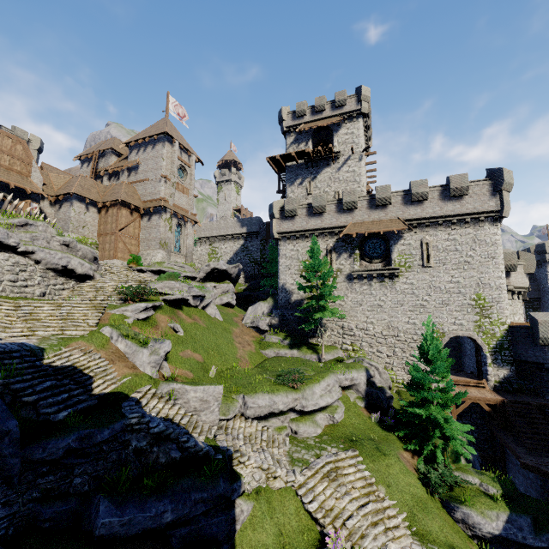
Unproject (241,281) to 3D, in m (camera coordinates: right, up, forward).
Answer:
(-5.43, -1.20, 45.12)

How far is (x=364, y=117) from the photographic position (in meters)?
34.2

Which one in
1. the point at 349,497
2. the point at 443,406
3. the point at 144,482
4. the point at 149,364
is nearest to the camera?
the point at 144,482

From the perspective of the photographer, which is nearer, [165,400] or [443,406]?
[165,400]

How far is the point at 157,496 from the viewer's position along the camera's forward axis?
8.77m

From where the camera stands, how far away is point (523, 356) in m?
20.9

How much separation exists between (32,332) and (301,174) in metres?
31.2

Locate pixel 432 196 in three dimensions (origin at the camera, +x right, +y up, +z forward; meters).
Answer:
(14.07, 6.98, 24.41)

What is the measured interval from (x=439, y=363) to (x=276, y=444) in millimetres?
10113

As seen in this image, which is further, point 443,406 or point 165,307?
point 165,307

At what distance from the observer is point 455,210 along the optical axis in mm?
23641

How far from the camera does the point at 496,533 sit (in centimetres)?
1184

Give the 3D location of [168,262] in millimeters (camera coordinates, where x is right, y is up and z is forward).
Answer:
(-11795, 1385, 30562)

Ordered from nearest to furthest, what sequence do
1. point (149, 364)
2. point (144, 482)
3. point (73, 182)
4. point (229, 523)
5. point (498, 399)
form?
1. point (144, 482)
2. point (229, 523)
3. point (149, 364)
4. point (498, 399)
5. point (73, 182)

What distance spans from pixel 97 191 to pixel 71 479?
31.0 metres

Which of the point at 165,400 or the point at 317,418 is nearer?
the point at 165,400

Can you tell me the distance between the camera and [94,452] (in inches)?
344

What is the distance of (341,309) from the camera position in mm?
26406

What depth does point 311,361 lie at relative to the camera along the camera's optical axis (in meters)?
21.3

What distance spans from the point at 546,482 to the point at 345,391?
35.8ft

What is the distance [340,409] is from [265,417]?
4.98 m

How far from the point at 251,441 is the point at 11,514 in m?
8.79

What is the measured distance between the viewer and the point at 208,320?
24.3m
